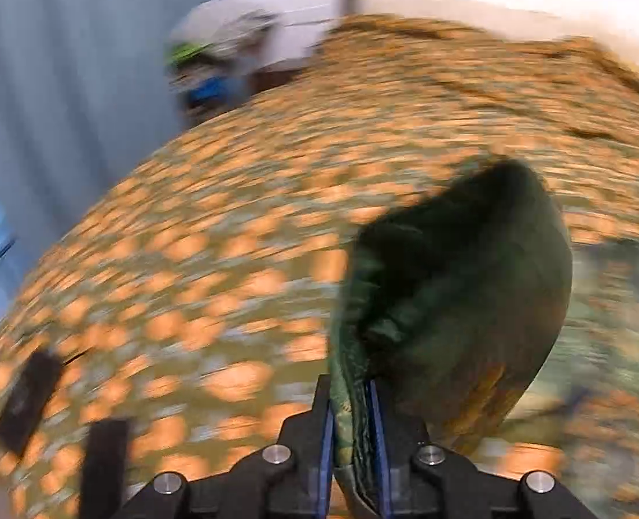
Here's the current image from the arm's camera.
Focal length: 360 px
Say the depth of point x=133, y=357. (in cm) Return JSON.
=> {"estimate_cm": 36.1}
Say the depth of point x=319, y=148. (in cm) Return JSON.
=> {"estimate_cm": 71.8}
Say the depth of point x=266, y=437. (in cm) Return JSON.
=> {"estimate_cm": 27.7}
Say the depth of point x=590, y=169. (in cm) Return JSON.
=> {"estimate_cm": 59.4}
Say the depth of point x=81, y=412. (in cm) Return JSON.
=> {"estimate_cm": 31.9}
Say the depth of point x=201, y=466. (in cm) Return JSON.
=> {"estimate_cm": 26.2}
